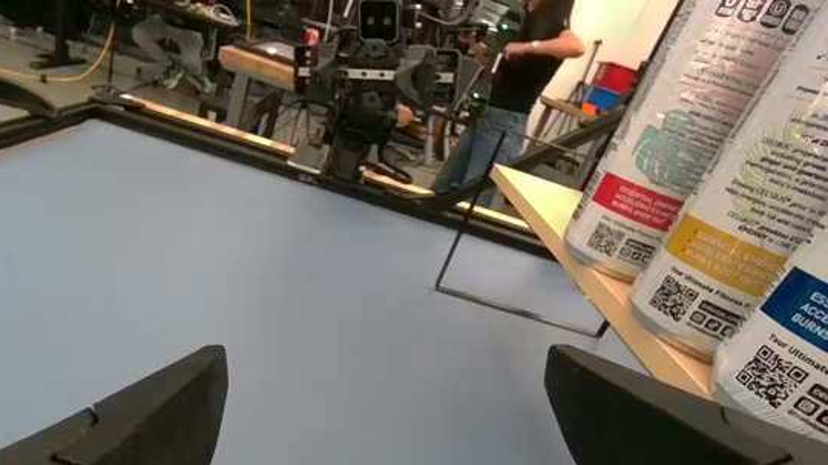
If the hand keeps moving straight where it points, how far until the fingertips are level with the large can located at <727, 39> in centimetres?
15.0
how far left-right is the large can located at <727, 39> relative to the hand
(in centimetres)
16.3 right
